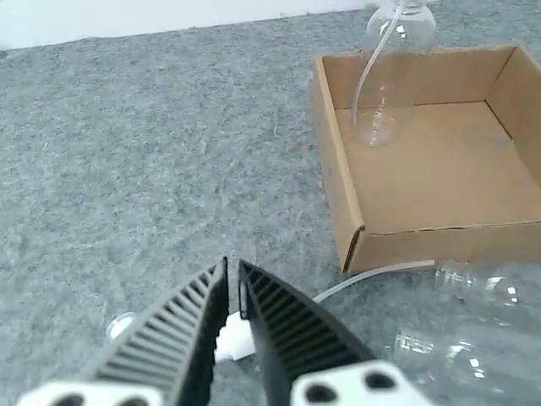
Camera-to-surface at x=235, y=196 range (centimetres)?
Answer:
28.1 cm
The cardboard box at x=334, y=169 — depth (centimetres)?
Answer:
24.7 cm
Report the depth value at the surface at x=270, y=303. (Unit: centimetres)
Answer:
10.8 cm
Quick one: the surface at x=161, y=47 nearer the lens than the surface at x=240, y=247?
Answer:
No
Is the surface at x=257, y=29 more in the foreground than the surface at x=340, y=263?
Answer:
No
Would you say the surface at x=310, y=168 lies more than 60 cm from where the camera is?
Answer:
No
